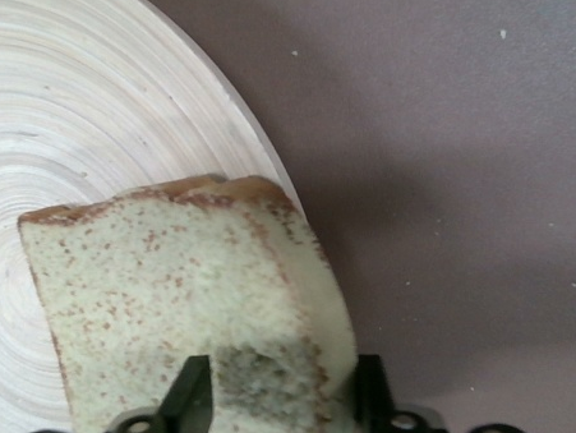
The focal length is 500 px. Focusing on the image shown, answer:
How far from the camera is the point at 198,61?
0.562ft

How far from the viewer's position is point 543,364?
6.89 inches

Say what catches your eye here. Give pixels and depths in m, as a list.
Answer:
- plate (30, 84): 0.208 m
- bread (178, 288): 0.164 m

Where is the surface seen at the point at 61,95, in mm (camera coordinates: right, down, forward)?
(-92, -50, 204)

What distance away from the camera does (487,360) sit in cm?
18.2

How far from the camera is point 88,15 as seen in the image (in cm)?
18.0

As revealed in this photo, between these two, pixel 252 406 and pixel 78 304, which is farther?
pixel 78 304

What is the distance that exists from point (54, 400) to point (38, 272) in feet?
0.30

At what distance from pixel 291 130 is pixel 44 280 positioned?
11.2 centimetres

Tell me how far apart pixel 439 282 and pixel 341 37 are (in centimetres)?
9.7

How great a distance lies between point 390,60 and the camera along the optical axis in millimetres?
172

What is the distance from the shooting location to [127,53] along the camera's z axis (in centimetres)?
18.2

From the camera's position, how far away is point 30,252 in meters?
0.20

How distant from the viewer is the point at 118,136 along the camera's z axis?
0.20m

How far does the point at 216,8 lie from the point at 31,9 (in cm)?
7.0

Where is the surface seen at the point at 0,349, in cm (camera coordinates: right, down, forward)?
(-14.5, 6.7, 25.9)

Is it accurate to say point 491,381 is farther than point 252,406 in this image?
Yes
